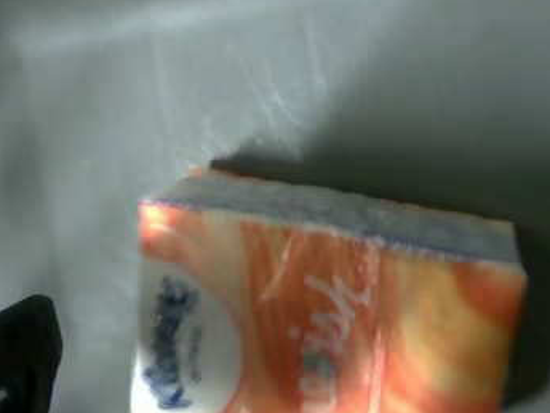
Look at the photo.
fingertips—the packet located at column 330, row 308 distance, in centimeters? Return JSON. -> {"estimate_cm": 0.6}
